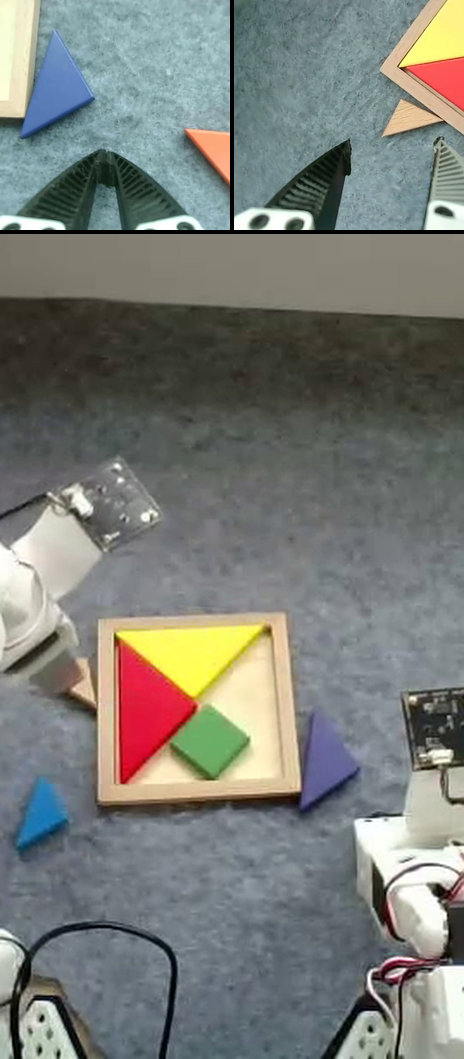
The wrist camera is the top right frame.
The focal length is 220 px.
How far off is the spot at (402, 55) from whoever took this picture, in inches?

6.1

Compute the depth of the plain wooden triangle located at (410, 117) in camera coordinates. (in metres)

0.161

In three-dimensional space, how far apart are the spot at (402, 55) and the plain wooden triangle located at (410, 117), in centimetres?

4.6

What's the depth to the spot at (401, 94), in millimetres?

170

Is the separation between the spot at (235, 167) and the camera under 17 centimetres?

No.

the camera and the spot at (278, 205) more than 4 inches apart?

No.

